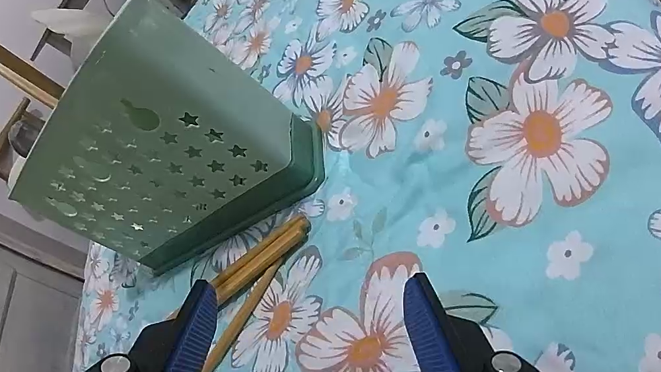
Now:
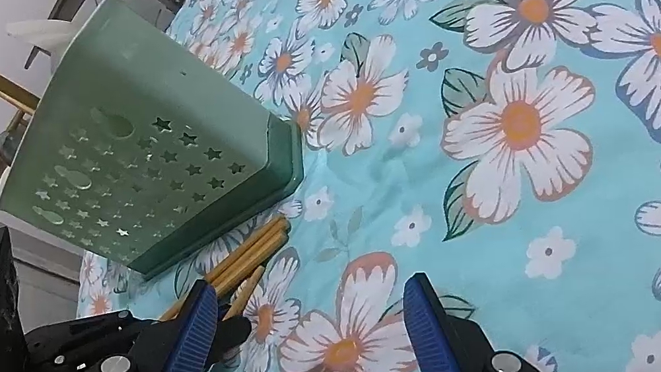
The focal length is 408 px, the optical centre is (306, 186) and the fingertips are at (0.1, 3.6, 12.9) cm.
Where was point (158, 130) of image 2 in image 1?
[184, 125]
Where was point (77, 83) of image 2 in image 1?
[106, 74]
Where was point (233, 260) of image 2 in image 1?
[250, 257]
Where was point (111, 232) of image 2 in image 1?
[125, 226]
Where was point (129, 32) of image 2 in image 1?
[160, 26]
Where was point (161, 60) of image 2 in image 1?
[190, 56]
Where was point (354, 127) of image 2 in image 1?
[377, 130]
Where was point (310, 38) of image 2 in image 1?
[331, 41]
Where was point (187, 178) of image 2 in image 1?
[209, 175]
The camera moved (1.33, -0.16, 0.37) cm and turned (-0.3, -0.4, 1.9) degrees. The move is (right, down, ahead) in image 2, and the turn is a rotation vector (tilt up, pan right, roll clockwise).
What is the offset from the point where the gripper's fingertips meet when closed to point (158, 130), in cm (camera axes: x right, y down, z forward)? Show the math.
Match in image 1: (184, 125)
Lens distortion: too large to triangulate
Estimated depth ≈ 19.5 cm
Right of the camera ≈ -7.5 cm
Down from the camera ≈ -2.9 cm
Offset = (right, down, depth) − fingertips = (-7.5, -2.9, 19.5) − (0.1, 3.6, 12.9) = (-7.6, -6.5, 6.6) cm
Between the fingers? no
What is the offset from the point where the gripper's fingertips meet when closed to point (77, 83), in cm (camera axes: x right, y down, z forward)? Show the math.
Match in image 1: (106, 74)
Lens distortion: too large to triangulate
Estimated depth ≈ 16.4 cm
Right of the camera ≈ -10.7 cm
Down from the camera ≈ -4.8 cm
Offset = (right, down, depth) − fingertips = (-10.7, -4.8, 16.4) − (0.1, 3.6, 12.9) = (-10.8, -8.4, 3.5) cm
Between the fingers? no
